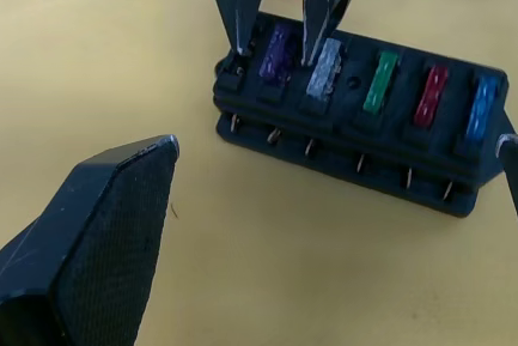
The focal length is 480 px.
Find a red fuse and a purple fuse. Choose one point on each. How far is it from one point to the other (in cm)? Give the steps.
Red fuse: at (439, 73), depth ≈ 15.6 cm
Purple fuse: at (279, 60), depth ≈ 16.4 cm
Gap in the image plane ≈ 5.3 cm
Depth gap = 16.4 − 15.6 = 0.8 cm
Total distance = √(gap in the image plane² + depth gap²) = √(5.3² + 0.8²) = 5.4 cm
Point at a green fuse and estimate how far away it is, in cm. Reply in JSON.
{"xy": [388, 60], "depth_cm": 16.0}
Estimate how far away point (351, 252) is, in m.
0.155
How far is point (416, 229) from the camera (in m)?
0.158
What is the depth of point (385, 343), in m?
0.134
